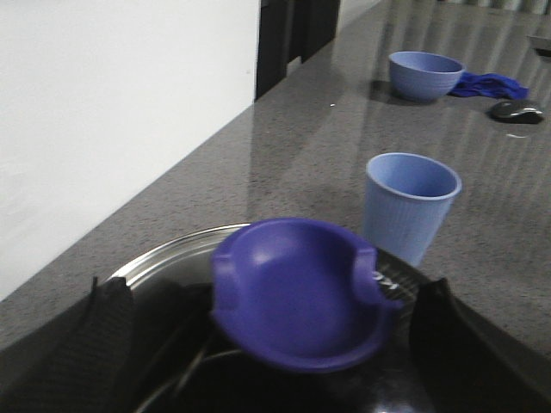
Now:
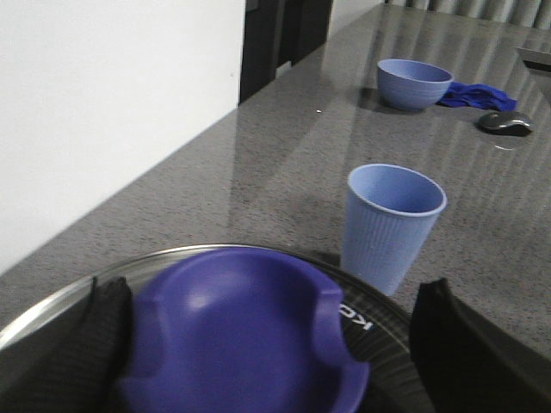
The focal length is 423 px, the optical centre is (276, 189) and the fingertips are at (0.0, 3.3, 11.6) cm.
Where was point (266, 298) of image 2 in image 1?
[313, 256]
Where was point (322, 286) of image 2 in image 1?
[359, 246]
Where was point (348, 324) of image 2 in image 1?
[378, 283]
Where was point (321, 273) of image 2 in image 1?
[357, 236]
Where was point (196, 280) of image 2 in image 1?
[256, 243]
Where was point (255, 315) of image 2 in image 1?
[304, 269]
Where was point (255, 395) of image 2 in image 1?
[310, 327]
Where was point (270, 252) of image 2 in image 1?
[313, 221]
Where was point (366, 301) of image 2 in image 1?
[391, 270]
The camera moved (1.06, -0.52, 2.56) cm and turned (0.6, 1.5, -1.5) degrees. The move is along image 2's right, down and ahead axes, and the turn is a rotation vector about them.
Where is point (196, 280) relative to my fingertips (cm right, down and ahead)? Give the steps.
Match in image 1: (256, 243)
Lens distortion: small
Corrected for the turn = (256, 243) rotated by (-0.6, -1.5, 1.5) degrees = (243, 247)
Shift in x = 243 − 196 = 47 px
Pixels from centre = 243 − 276 = -33 px
Depth = (focal length × move right − pixels from centre × move ahead) ÷ shift = (423 × 1.06 − (-33) × 2.56) ÷ 47 = (448.38 − (-84.48)) ÷ 47 = 532.86 ÷ 47 = 11.3 cm
Right of the camera = (x − centre x) × depth ÷ focal length = (196 − 276) × 11.3 ÷ 423 = -2.1 cm
Down from the camera = (y − centre y) × depth ÷ focal length = (280 − 189) × 11.3 ÷ 423 = 2.4 cm
From the fingertips = (right, down, depth) − fingertips = (-2.1, 2.4, 11.3) − (0.0, 3.3, 11.6) = (-2.1, -0.9, -0.3) cm
Would the fingertips close on that exact spot? maybe
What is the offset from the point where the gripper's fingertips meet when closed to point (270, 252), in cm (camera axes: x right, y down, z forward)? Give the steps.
Match in image 1: (313, 221)
Lens distortion: small
Corrected for the turn = (313, 221) rotated by (-0.6, -1.5, 1.5) degrees = (301, 226)
Shift in x = 301 − 270 = 31 px
Pixels from centre = 301 − 276 = 25 px
Depth = (focal length × move right − pixels from centre × move ahead) ÷ shift = (423 × 1.06 − 25 × 2.56) ÷ 31 = (448.38 − 64) ÷ 31 = 384.38 ÷ 31 = 12.4 cm
Right of the camera = (x − centre x) × depth ÷ focal length = (270 − 276) × 12.4 ÷ 423 = -0.2 cm
Down from the camera = (y − centre y) × depth ÷ focal length = (252 − 189) × 12.4 ÷ 423 = 1.8 cm
From the fingertips = (right, down, depth) − fingertips = (-0.2, 1.8, 12.4) − (0.0, 3.3, 11.6) = (-0.2, -1.5, 0.8) cm
Would the fingertips close on that exact spot? maybe
